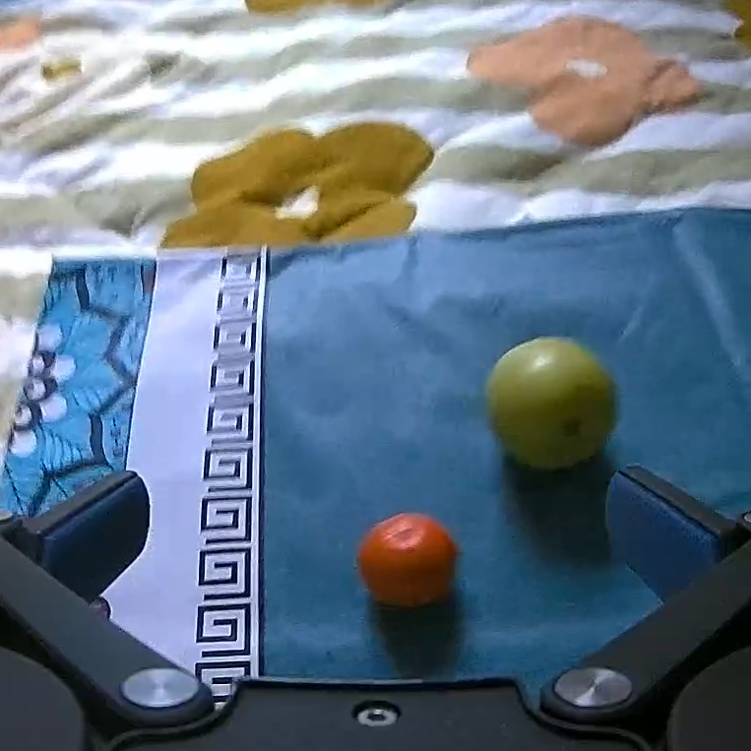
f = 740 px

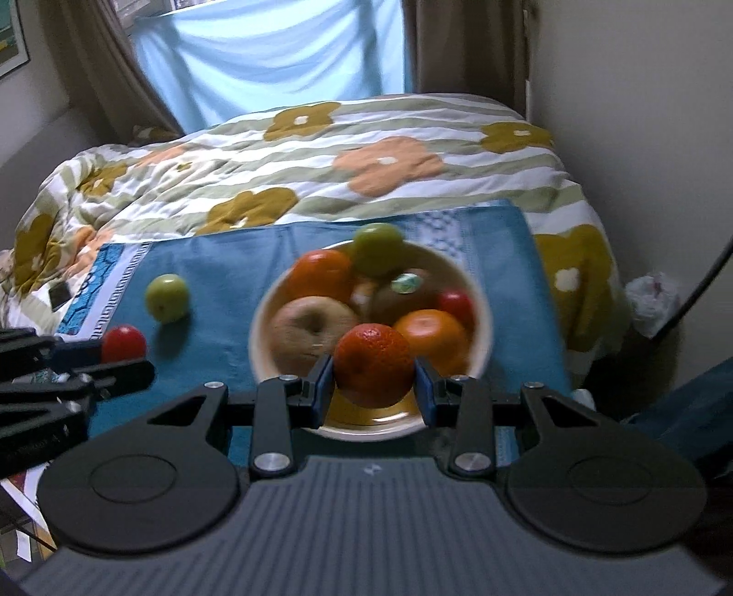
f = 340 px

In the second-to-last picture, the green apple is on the right.
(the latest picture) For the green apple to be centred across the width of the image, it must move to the right.
